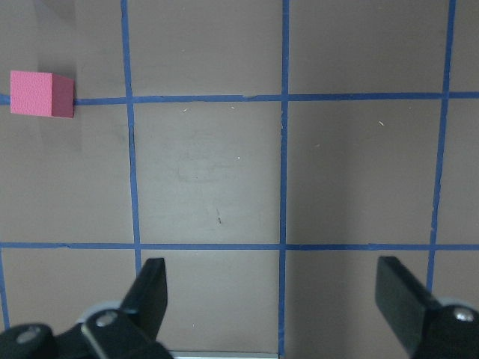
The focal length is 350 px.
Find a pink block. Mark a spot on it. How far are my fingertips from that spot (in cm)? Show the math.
Where the fingertips would meet: pixel (270, 263), depth ≈ 15.9 cm
Pink block: pixel (39, 93), depth ≈ 48.9 cm
Ahead = object depth − fingertip depth = 48.9 − 15.9 = 33.0 cm
Right of the fingertips ≈ -30.0 cm
Down from the fingertips ≈ -15.7 cm
Distance = √(ahead² + right² + down²) = √(33.0² + (-30.0)² + (-15.7)²) = 47.3 cm
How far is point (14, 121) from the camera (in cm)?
55.5
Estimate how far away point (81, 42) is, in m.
0.533
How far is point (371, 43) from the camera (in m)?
0.518
